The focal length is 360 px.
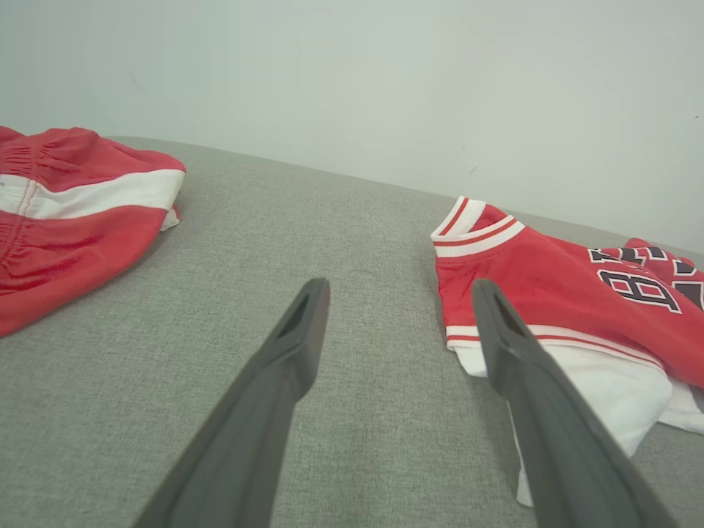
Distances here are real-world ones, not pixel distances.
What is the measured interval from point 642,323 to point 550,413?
0.792 feet

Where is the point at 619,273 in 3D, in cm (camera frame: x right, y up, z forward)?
(22.2, -0.7, 26.9)

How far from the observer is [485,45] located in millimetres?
572

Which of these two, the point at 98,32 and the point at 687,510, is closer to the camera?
the point at 687,510

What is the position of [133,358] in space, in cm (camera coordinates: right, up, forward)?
(-12.1, -5.3, 20.5)

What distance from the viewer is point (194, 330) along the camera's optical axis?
0.223m

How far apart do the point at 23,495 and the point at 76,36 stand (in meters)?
0.710

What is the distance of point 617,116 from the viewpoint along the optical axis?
611 millimetres

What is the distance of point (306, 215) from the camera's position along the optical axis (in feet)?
1.149

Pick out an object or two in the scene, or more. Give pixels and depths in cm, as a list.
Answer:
- garment (578, 307): 23.7 cm

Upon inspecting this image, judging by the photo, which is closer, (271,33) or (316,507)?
(316,507)

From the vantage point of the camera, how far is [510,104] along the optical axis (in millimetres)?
614

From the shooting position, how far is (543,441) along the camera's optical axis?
6.0 centimetres

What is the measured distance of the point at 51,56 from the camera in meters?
0.616

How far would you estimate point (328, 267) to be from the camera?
287 millimetres

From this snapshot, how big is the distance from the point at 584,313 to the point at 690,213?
29.83 inches

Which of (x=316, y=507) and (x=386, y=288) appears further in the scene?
(x=386, y=288)

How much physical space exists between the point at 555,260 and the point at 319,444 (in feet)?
0.677
